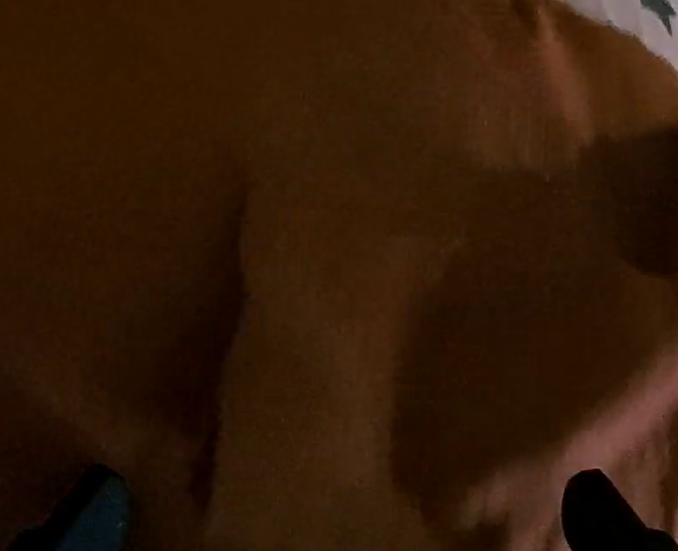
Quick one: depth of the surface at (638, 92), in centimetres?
~18.2 cm
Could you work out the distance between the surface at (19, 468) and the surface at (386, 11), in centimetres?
~15.8 cm
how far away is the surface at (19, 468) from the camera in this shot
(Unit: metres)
~0.094 m
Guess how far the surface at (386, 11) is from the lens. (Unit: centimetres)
~15.1 cm
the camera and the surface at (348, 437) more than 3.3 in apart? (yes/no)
Yes
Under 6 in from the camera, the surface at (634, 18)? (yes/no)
No
